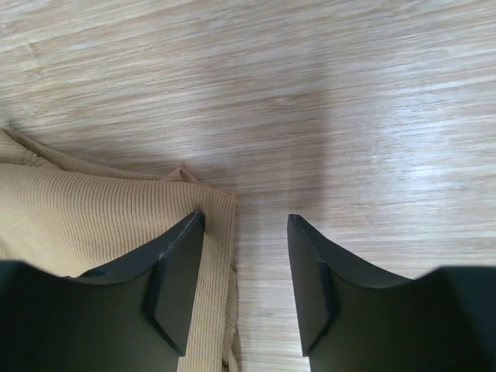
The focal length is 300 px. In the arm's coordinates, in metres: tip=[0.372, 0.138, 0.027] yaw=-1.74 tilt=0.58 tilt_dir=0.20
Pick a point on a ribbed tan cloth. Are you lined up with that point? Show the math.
Ribbed tan cloth: pixel (74, 213)
Spot straight below the gripper: (249, 212)
Error right in the picture ≈ -0.081 m
Error up in the picture ≈ 0.004 m
Picture right, in the arm's axes = (cos(yaw), sin(yaw)) = (cos(-1.74), sin(-1.74)) = (-0.168, -0.986)
Picture up, in the arm's axes = (-sin(yaw), cos(yaw)) = (0.986, -0.168)
Move = error right × picture right + error up × picture up = -0.081 × (-0.168, -0.986) + 0.004 × (0.986, -0.168) = (0.018, 0.079) m
New position = tip + move = (0.372, 0.138) + (0.018, 0.079) = (0.390, 0.217) m
Distance to move = √(0.018² + 0.079²) = 0.081 m
Lined up (within 0.02 m)? 0.081 ≥ 0.02, so no
